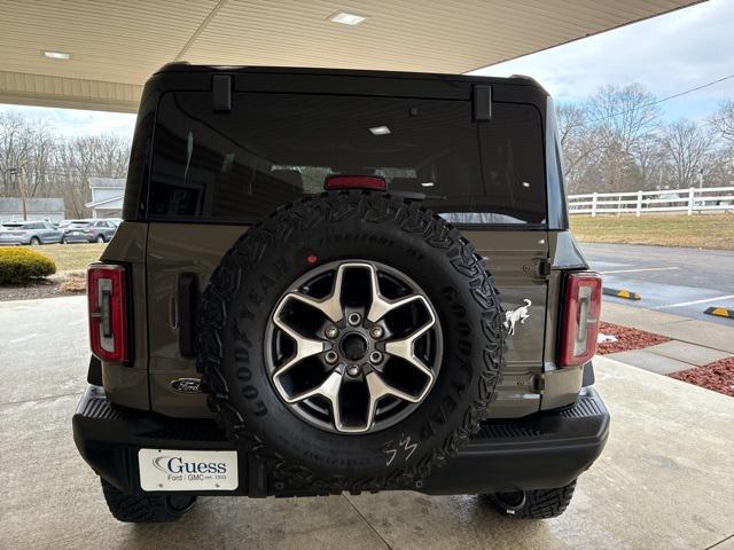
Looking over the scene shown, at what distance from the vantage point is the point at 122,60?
312 inches

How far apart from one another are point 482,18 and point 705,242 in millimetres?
16334

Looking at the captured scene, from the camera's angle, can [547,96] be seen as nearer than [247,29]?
Yes

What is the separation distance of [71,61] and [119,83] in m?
1.53

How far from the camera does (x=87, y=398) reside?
1997mm

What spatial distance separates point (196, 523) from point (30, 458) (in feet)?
4.59

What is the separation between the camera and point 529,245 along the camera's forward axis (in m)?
1.92

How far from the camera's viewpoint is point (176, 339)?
182 cm

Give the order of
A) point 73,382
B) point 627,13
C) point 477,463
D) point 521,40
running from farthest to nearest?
1. point 521,40
2. point 627,13
3. point 73,382
4. point 477,463

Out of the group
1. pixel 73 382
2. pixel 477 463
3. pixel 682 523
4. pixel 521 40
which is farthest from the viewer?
pixel 521 40

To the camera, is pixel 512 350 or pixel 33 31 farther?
pixel 33 31

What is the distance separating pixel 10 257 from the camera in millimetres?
10578

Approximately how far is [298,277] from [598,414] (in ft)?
4.41

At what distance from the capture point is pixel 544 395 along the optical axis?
1988 mm

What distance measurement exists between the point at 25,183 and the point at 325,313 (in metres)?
53.7

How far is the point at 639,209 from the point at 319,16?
25.3 metres

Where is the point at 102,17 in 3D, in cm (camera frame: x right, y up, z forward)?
(-323, 315, 611)

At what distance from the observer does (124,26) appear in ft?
21.1

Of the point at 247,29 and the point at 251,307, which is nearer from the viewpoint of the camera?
the point at 251,307

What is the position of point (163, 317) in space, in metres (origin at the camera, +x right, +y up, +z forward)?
(-0.74, -0.16, 1.82)

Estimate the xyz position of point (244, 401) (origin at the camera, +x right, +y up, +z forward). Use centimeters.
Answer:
(-38, -39, 155)

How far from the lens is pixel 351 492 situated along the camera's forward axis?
1.64 metres

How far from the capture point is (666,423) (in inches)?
146
